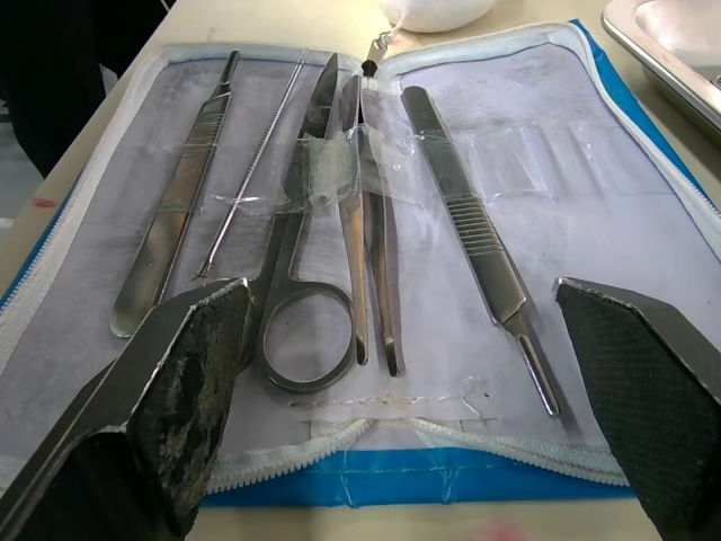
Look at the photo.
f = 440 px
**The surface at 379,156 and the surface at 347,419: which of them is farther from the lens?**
the surface at 379,156

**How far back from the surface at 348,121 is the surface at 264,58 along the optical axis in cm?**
3.2 centimeters

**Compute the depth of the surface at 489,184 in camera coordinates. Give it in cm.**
12.0 centimeters

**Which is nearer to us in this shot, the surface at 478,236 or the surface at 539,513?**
the surface at 539,513

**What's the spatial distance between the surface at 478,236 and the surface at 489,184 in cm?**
2.0 centimeters

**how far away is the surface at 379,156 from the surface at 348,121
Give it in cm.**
2.1 centimeters

